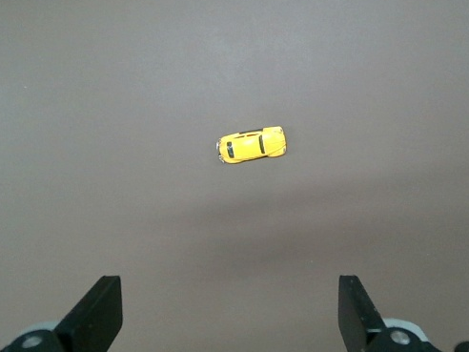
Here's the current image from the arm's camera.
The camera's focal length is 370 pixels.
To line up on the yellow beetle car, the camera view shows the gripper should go up.
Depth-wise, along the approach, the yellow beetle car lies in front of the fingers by 42 cm.
